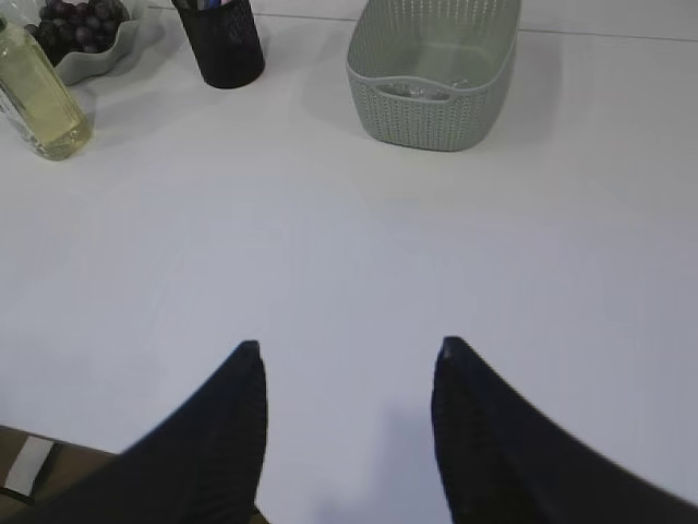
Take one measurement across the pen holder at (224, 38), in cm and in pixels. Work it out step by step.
Physical span ≈ 7.4 cm
Edge pixels: (192, 47), (256, 30)
Span in pixels = sqrt((256 - 192)^2 + (47 - 30)^2) = 66 px
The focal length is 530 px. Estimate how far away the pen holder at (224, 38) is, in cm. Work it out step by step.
Depth = focal length * physical span / span in pixels = 530 * 7.4 / 66 = 59.4 cm
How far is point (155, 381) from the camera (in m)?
0.439
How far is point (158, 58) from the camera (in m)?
0.694
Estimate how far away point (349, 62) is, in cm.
51.3
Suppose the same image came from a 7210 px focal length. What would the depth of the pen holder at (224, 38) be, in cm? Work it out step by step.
Depth = focal length * physical span / span in pixels = 7210 * 7.4 / 66 = 808.4 cm
